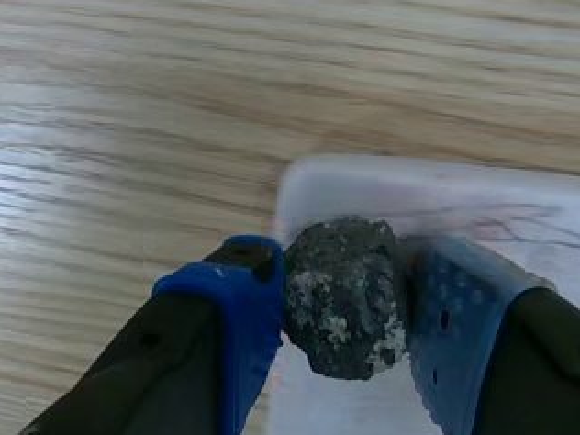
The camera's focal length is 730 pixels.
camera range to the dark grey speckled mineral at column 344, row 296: 127 mm
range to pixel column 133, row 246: 141 mm
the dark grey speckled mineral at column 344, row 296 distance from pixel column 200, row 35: 50 mm
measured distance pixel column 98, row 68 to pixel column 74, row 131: 13 mm
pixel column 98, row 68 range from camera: 125 mm
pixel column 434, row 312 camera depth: 128 mm
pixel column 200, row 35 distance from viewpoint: 120 mm
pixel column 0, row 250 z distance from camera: 147 mm
